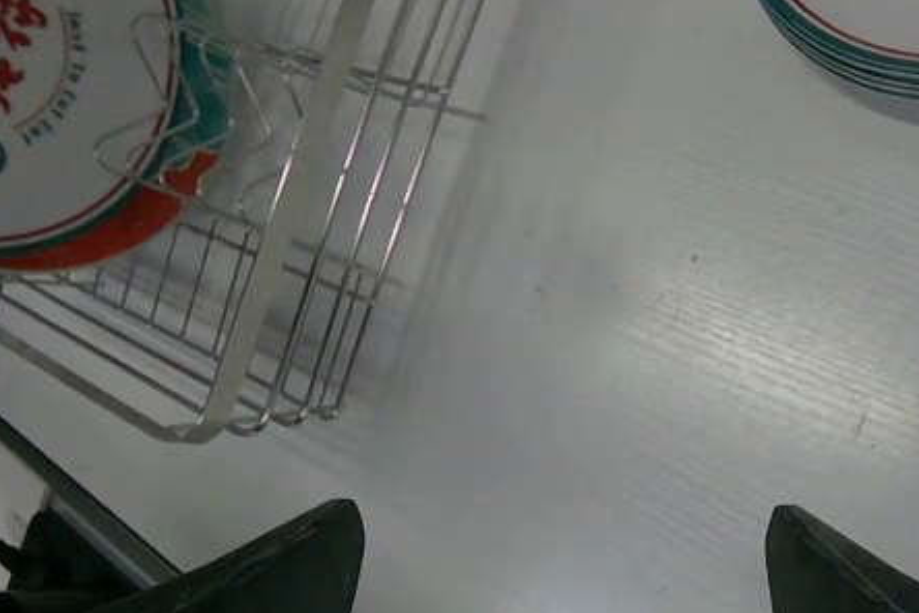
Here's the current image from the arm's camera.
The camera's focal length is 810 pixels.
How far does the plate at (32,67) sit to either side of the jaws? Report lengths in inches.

10.5 in left

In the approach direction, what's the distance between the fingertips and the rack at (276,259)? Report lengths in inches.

7.0 in

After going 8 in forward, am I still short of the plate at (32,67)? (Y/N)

Y

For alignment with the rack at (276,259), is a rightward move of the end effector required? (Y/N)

N

